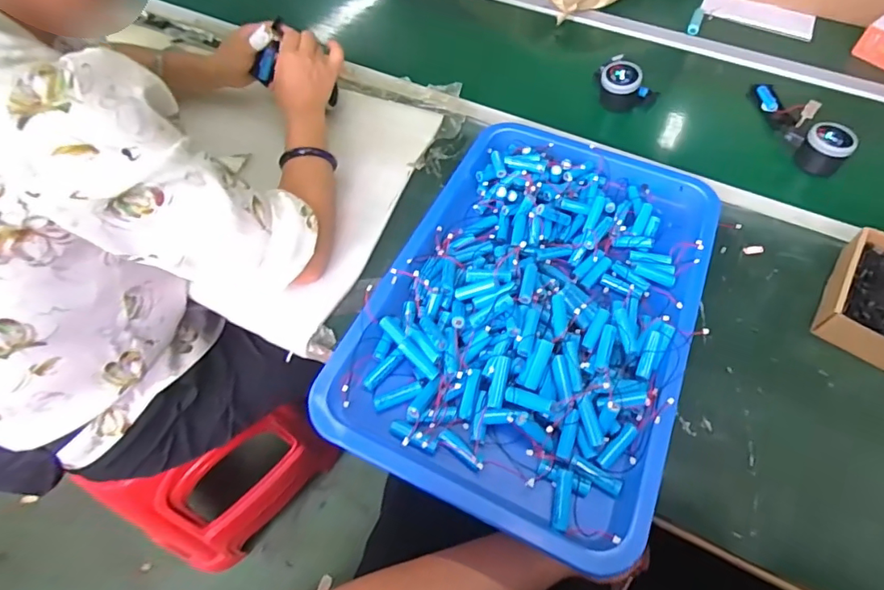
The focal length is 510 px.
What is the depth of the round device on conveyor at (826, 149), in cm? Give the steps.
Edge pixels: (841, 124), (810, 175)
True span ~ 8.3 cm
Apparent span = sqrt((841 - 810)**2 + (175 - 124)**2) = 60 px
Depth = focal length * true span / apparent span = 510 * 8.3 / 60 = 70.5 cm
